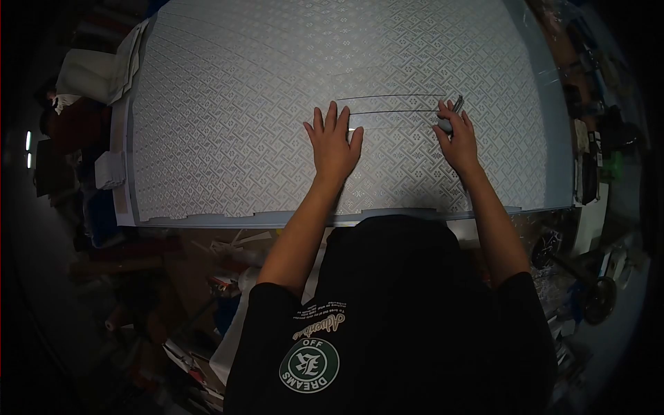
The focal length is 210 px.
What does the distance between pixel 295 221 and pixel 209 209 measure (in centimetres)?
34.8

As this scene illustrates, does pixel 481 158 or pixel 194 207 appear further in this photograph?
pixel 194 207

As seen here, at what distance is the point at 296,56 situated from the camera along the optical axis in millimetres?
443

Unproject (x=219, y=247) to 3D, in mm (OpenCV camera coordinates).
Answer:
(-1018, 389, 1711)

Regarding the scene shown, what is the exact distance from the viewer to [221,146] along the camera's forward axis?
20.63 inches

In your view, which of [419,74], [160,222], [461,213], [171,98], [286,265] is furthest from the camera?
[160,222]

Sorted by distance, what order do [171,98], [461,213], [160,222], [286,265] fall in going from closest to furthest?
1. [286,265]
2. [461,213]
3. [171,98]
4. [160,222]

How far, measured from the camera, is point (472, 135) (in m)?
0.39

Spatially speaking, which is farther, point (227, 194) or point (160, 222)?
point (160, 222)

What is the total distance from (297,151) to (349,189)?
15.2 cm

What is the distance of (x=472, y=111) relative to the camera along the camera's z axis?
40.0cm

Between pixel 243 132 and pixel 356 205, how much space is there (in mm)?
348

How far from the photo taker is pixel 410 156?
452 millimetres

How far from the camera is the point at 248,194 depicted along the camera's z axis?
1.750ft

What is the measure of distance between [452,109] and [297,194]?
42.3 cm

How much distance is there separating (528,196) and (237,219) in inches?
33.29

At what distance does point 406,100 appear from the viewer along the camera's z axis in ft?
1.40

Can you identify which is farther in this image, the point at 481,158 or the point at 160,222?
the point at 160,222

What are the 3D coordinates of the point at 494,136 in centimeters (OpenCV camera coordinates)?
(41.0, -17.1, 40.1)

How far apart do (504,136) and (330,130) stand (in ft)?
1.48

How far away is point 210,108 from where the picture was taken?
0.51 metres

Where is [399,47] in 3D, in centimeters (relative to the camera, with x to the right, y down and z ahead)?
(16.7, -39.0, 40.1)

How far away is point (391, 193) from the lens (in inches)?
18.76
